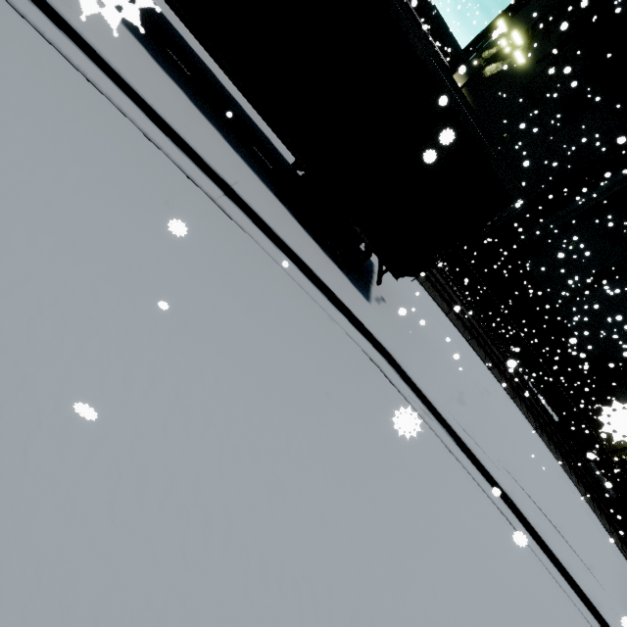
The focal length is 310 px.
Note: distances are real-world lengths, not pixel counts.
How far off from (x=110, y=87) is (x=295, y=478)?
6094mm

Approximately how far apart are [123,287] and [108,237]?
648 millimetres

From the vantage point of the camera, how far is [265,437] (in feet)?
11.3

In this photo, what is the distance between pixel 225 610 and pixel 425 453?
4689 mm

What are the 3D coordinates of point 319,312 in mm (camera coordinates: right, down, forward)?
(121, -28, 5980)

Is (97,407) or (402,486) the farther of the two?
(402,486)

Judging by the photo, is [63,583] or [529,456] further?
[529,456]

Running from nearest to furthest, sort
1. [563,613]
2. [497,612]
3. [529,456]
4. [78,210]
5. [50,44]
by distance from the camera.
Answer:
1. [78,210]
2. [50,44]
3. [497,612]
4. [563,613]
5. [529,456]

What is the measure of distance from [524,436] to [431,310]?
20.1 feet

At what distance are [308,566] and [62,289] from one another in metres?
3.38

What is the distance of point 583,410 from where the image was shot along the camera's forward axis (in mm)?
32031

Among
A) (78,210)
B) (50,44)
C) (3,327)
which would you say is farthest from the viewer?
(50,44)

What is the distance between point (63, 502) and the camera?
1.99m

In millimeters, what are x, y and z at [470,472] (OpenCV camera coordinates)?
(3497, 3541, 6973)

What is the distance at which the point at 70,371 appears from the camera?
7.91 ft

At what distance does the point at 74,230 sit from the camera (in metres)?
3.10

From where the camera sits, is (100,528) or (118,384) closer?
(100,528)

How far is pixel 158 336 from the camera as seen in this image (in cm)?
314

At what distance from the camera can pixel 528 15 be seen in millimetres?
18328

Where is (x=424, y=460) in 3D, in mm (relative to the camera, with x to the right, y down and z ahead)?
(2070, 2745, 5836)

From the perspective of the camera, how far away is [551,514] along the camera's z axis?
30.0 feet

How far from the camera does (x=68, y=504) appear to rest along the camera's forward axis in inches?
78.9

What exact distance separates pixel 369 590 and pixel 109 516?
2829 millimetres
